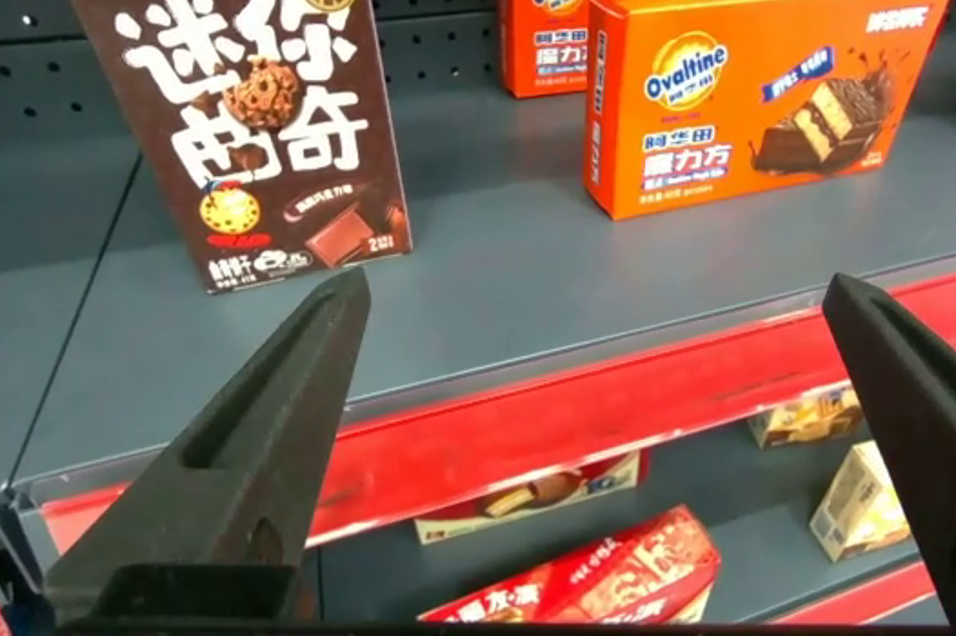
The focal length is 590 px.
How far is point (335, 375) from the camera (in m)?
0.103
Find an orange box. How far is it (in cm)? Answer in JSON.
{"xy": [762, 91], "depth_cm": 29.7}
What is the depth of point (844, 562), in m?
0.615
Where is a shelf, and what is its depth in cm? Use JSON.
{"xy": [526, 291], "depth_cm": 26.7}
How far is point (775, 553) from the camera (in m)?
0.624
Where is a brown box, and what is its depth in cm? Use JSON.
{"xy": [253, 109], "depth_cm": 22.6}
